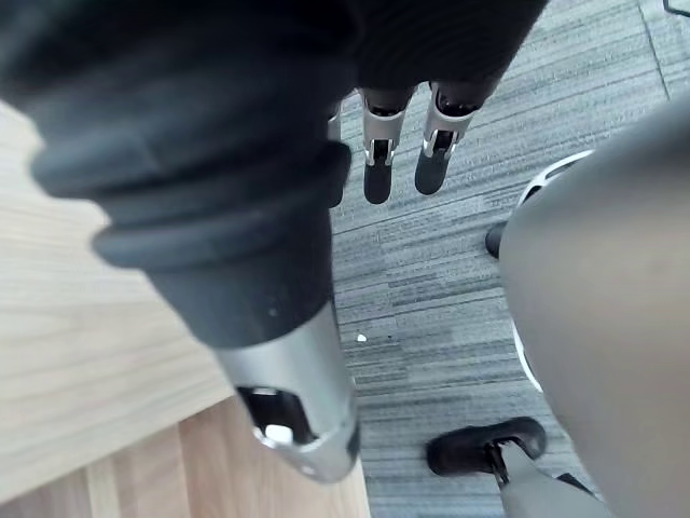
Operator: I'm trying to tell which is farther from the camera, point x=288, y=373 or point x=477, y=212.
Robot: Between point x=288, y=373 and point x=477, y=212, the greater distance from the camera belongs to point x=477, y=212.
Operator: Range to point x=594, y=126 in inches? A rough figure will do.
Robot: Measured from the camera, point x=594, y=126 is 20 inches away.
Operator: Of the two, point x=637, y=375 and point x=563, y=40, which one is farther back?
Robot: Given point x=637, y=375 and point x=563, y=40, the farther one from the lens is point x=563, y=40.
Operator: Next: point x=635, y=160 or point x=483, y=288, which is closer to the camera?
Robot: Weighing point x=635, y=160 against point x=483, y=288 for camera distance, the nearer is point x=635, y=160.
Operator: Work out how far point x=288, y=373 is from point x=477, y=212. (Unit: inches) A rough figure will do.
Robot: A straight line from point x=288, y=373 to point x=477, y=212 would be 23 inches long.
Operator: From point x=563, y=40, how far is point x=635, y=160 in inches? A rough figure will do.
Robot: A straight line from point x=563, y=40 to point x=635, y=160 would be 24 inches long.
